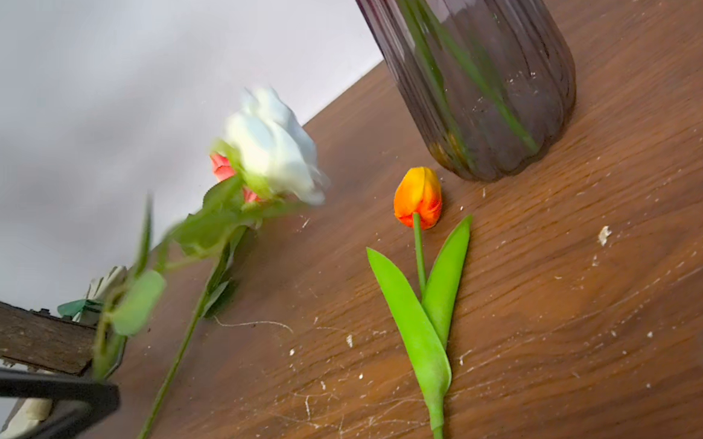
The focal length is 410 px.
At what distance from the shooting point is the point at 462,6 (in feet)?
0.672

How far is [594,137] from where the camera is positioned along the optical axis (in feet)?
0.748

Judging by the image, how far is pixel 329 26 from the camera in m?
0.527

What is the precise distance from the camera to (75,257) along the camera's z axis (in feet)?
2.521

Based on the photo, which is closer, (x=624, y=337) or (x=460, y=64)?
(x=624, y=337)

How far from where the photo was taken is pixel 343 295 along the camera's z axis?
0.306 meters

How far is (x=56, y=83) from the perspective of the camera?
593mm

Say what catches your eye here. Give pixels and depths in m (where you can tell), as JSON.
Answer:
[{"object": "orange tulip", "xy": [419, 198], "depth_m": 0.274}, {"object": "ribbed maroon glass vase", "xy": [476, 72]}]

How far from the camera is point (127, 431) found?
0.422m

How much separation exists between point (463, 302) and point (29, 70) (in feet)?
1.985

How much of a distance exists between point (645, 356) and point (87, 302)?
72.8 centimetres

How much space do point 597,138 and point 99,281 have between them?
80.1cm

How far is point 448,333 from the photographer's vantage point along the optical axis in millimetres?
219

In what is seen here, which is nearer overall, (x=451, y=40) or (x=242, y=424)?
(x=451, y=40)

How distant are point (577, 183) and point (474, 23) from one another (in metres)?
0.097

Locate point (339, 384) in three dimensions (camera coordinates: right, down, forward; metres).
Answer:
(-0.006, 0.100, 0.256)

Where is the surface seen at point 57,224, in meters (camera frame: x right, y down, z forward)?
(-0.449, 0.016, 0.727)

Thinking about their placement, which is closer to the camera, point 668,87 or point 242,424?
point 668,87
